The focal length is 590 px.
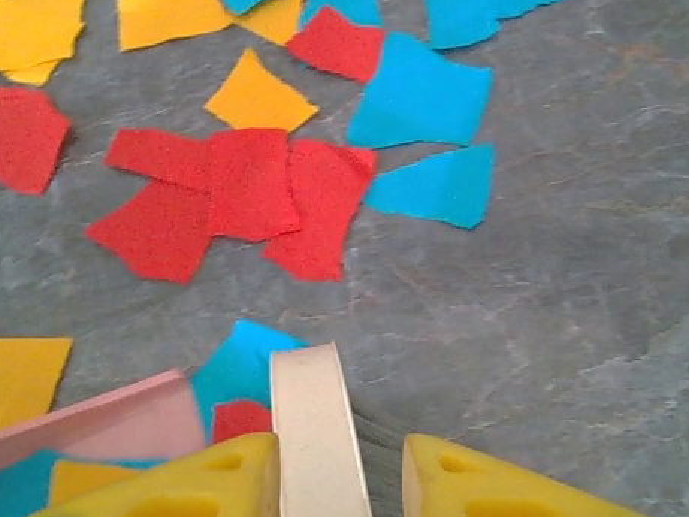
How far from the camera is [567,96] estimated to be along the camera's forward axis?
0.931 feet

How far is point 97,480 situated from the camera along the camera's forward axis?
0.802 ft

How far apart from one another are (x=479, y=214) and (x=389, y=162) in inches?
1.97

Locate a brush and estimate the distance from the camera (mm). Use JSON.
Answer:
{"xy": [316, 434], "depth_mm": 162}

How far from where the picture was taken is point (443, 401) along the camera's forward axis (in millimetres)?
244

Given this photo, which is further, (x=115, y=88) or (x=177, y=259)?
(x=115, y=88)

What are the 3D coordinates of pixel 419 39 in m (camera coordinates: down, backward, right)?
(-0.115, -0.304, 0.039)

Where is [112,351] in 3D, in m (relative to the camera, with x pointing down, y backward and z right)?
(0.042, -0.266, -0.105)

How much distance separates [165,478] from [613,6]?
318 mm

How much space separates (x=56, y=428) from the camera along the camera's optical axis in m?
0.243

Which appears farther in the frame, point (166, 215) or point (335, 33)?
point (335, 33)

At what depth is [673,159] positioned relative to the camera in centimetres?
26.8

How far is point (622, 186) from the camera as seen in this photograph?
26.6cm

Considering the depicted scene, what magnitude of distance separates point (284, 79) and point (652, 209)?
7.46 inches

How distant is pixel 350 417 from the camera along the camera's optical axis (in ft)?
0.542

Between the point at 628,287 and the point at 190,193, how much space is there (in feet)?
0.676

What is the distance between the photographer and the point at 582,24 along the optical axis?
29.6 cm

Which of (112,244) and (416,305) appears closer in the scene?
(416,305)
